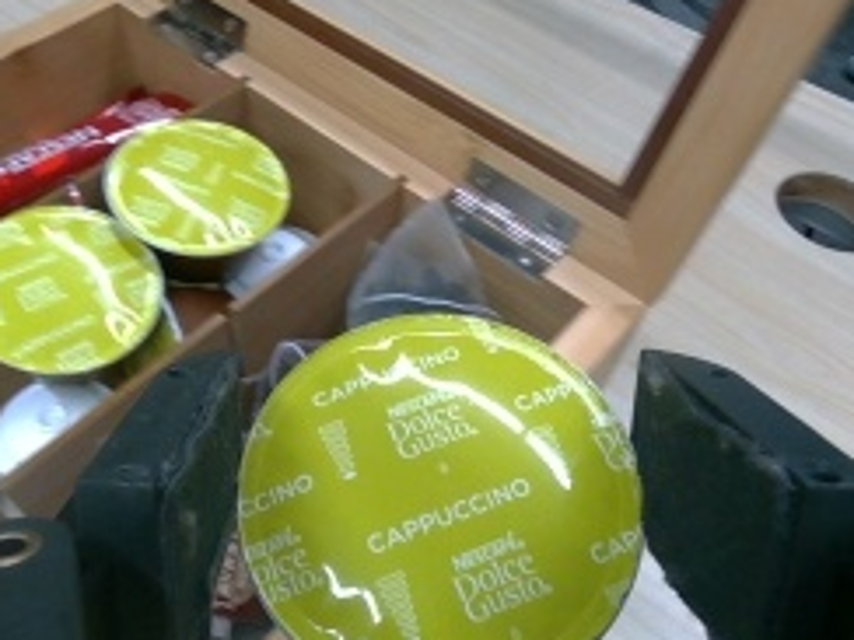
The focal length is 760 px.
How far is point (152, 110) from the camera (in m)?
0.275
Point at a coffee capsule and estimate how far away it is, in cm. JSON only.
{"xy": [439, 508], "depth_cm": 8.7}
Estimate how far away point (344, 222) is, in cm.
21.8
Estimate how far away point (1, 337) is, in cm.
19.6
